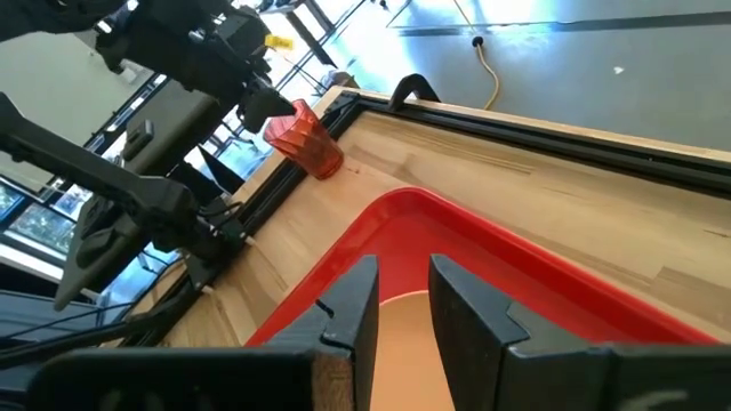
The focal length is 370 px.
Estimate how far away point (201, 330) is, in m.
0.572
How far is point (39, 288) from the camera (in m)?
2.775
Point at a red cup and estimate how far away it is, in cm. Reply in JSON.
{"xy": [295, 133], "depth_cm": 54.9}
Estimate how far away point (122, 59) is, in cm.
37.0
